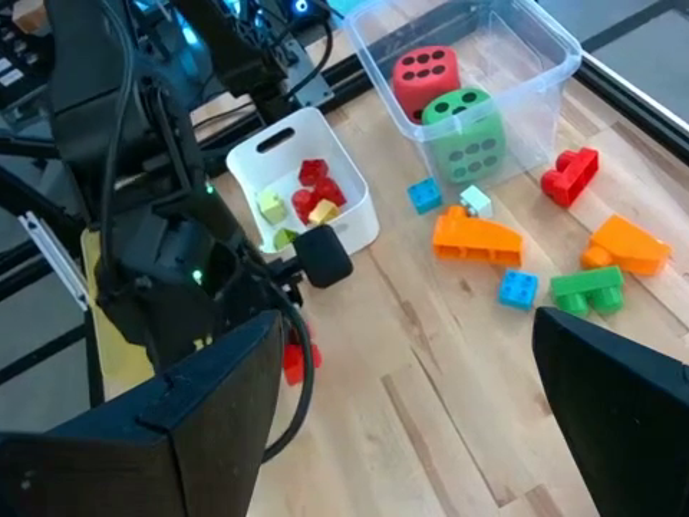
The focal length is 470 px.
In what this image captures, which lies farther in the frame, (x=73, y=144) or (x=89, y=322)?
(x=89, y=322)

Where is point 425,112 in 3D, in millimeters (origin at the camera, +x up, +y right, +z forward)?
(171, 96, 542)

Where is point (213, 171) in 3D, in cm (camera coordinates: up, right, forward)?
(13.2, -19.9, 72.4)

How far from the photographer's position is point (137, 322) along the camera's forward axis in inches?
11.46

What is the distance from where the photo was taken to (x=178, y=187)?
30.5 centimetres

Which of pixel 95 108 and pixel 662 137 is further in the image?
pixel 662 137

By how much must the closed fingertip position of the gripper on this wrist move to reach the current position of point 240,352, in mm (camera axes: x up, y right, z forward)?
(1, -35, -26)

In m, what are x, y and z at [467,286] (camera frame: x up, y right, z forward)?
(-0.030, 0.134, 0.503)

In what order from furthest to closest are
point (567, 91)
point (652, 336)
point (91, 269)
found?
point (91, 269)
point (567, 91)
point (652, 336)

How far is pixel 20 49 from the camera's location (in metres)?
1.527

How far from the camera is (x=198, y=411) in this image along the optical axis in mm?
66

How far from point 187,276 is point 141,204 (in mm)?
60

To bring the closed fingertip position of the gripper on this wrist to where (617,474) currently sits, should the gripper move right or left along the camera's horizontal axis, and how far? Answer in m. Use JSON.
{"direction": "right", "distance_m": 0.028}

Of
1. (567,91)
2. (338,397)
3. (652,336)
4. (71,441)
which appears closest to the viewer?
(71,441)

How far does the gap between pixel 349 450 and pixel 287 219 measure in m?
0.306

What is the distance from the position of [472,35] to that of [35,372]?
1.919 m

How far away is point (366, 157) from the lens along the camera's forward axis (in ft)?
2.126

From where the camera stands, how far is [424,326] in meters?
0.497

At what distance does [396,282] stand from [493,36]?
1.389 ft

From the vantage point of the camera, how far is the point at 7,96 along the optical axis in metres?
1.597

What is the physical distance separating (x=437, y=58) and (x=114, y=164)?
1.442ft

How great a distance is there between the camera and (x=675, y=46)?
1670 millimetres

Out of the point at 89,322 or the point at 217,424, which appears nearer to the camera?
the point at 217,424

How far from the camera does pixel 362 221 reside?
1.759 feet

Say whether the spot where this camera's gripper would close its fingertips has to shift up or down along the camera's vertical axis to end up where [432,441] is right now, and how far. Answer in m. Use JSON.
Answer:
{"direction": "down", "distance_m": 0.155}

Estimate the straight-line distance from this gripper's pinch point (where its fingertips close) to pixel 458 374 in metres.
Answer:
0.377

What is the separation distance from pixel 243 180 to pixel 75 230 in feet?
0.888
